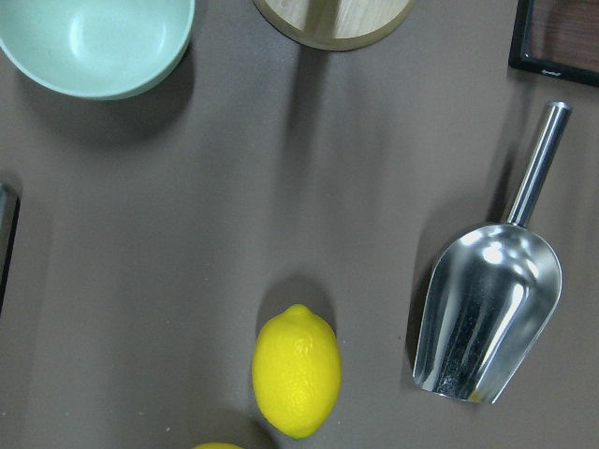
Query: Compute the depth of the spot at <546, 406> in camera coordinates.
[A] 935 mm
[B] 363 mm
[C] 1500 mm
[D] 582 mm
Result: [B]
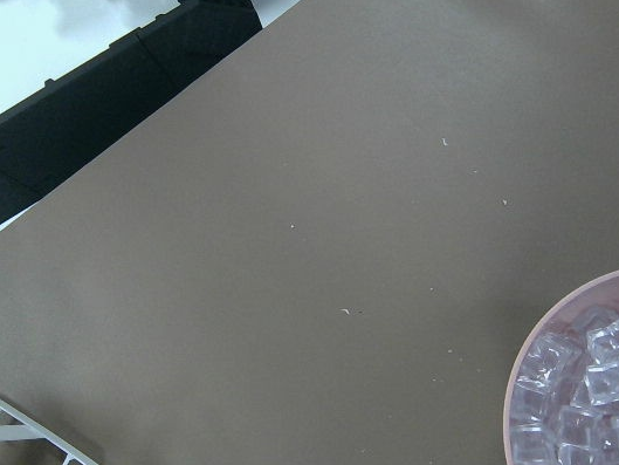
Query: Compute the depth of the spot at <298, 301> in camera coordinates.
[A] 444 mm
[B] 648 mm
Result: [A]
